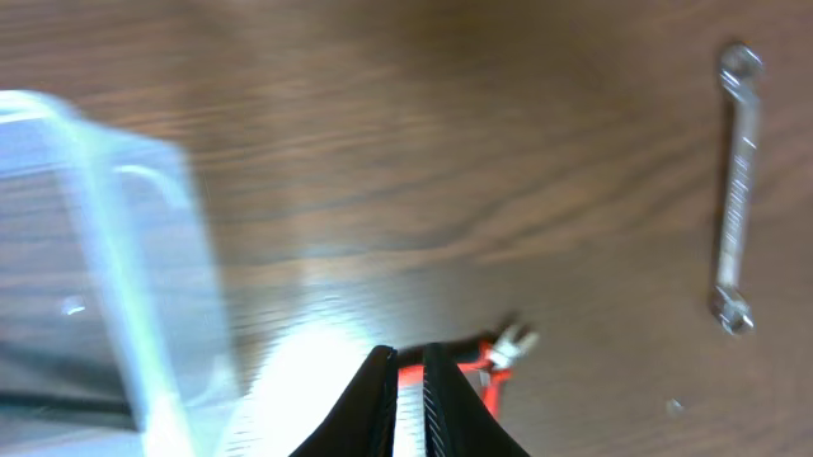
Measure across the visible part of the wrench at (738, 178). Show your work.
Actual span: about 17.4 cm
Edge pixels: (734, 333), (742, 44)
Span in pixels = sqrt((742 - 734)^2 + (333 - 44)^2) = 289 px
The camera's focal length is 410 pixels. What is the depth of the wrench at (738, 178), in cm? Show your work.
Distance from the camera = focal length * actual span / span in pixels = 410 * 17.4 / 289 = 24.7 cm
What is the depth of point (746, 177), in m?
0.244
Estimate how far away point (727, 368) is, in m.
0.261
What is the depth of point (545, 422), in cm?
26.1
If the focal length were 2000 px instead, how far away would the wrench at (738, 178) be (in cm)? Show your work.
Distance from the camera = focal length * actual span / span in pixels = 2000 * 17.4 / 289 = 120.4 cm
